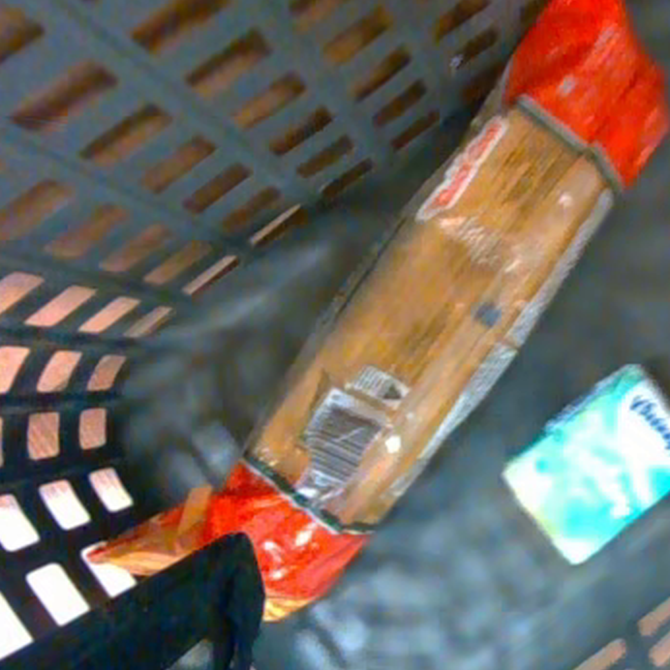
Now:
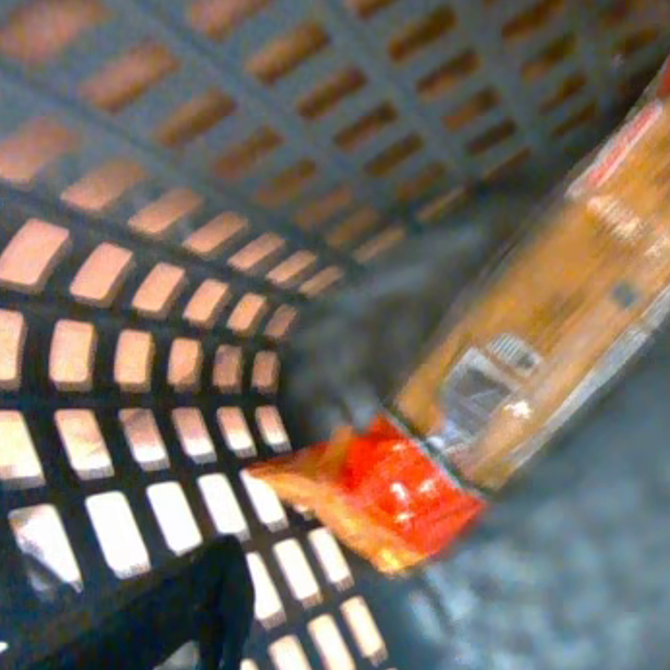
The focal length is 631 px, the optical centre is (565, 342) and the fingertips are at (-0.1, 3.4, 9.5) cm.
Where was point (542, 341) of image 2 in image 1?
[407, 371]
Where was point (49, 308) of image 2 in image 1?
out of view
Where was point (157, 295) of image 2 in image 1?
out of view
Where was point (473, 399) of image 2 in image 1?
[342, 441]
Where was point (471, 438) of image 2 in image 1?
[345, 482]
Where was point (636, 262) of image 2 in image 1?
[495, 281]
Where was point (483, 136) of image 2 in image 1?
[317, 155]
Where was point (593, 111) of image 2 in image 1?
[434, 119]
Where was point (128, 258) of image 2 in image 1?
out of view
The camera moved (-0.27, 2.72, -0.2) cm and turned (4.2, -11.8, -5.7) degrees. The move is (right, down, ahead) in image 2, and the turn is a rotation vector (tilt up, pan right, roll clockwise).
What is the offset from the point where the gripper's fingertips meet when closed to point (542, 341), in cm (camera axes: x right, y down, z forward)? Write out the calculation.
Same point in image 1: (407, 371)
Lens distortion: small
Without the rotation = (407, 371) rotated by (-4.2, 11.8, 5.7) degrees = (535, 407)
Parallax in y = 407 - 341 = 66 px
Pixels from centre = 407 - 342 = 65 px
Depth = (focal length × move down - pixels from centre × move ahead) / parallax = (631 × 2.72 - 65 × (-0.2)) / 66 = (1716.32 - (-13)) / 66 = 1729.32 / 66 = 26.2 cm
Right of the camera = (x - centre x) × depth / focal length = (542 - 565) × 26.2 / 631 = -1.0 cm
Down from the camera = (y - centre y) × depth / focal length = (341 - 342) × 26.2 / 631 = 0.0 cm
Offset = (right, down, depth) - fingertips = (-1.0, 0.0, 26.2) - (-0.1, 3.4, 9.5) = (-0.9, -3.4, 16.7) cm
Between the fingers? no
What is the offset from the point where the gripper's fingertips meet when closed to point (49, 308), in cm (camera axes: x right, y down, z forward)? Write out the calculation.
Same point in image 1: out of view, so can't triangulate
Depth by eye ≈ 20.9 cm
Right of the camera ≈ -17.4 cm
Down from the camera ≈ -1.1 cm
Offset = (right, down, depth) - fingertips = (-17.4, -1.1, 20.9) - (-0.1, 3.4, 9.5) = (-17.3, -4.5, 11.4) cm
Between the fingers? no
